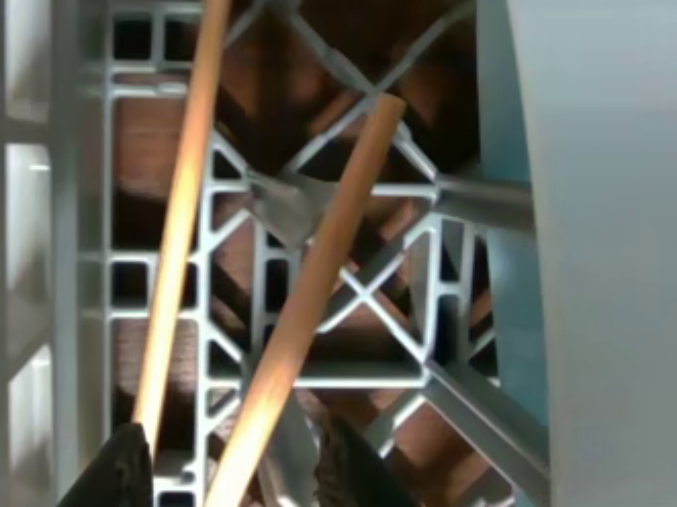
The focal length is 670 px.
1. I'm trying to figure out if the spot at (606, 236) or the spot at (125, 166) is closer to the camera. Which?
the spot at (606, 236)
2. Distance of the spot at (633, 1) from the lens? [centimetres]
~9.0 centimeters
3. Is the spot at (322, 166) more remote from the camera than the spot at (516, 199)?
yes
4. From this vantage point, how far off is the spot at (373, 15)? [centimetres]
~19.5 centimeters
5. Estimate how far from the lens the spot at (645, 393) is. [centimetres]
~8.3 centimeters
